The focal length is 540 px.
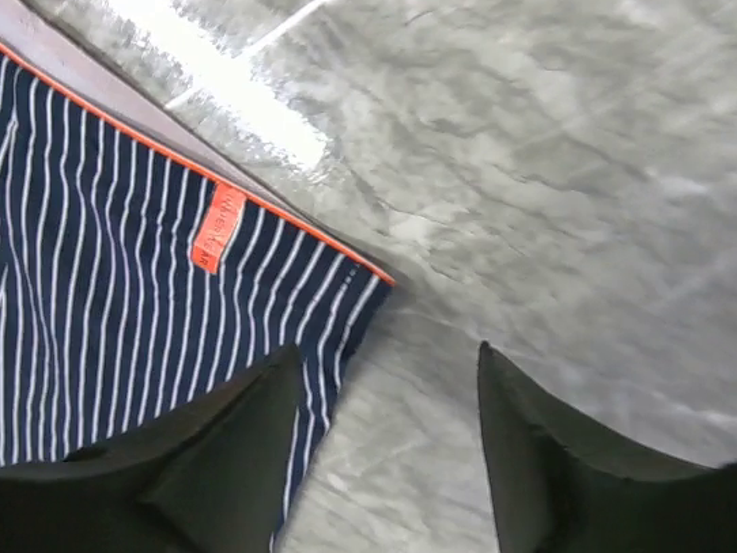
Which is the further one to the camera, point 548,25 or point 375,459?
point 375,459

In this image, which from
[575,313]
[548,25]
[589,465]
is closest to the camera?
[589,465]

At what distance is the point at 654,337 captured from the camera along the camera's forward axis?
16.0 cm

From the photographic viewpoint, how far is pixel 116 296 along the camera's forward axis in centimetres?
20.5

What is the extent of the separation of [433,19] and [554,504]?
0.128 meters

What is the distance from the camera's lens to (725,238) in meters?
0.145

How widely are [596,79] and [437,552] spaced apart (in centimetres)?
18.3

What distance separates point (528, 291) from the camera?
16.5 centimetres

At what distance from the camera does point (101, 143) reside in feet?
0.608

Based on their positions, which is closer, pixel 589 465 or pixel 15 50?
pixel 589 465

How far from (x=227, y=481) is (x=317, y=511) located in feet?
0.468

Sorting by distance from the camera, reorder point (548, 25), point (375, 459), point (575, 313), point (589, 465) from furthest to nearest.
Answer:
1. point (375, 459)
2. point (575, 313)
3. point (548, 25)
4. point (589, 465)

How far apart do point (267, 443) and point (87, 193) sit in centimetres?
12.7

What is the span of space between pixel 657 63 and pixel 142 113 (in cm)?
15.4

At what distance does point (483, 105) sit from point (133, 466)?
126mm

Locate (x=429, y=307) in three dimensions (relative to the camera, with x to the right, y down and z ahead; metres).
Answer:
(0.020, 0.010, 0.176)

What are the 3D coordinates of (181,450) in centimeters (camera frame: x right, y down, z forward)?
(-2.7, 2.5, 7.8)

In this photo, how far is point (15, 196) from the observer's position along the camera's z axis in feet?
0.652

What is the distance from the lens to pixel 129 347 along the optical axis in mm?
210

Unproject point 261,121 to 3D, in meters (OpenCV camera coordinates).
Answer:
(-0.033, -0.048, 0.169)

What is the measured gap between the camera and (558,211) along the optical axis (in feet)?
0.507

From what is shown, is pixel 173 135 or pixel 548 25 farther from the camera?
pixel 173 135

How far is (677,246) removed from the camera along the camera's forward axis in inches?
5.86
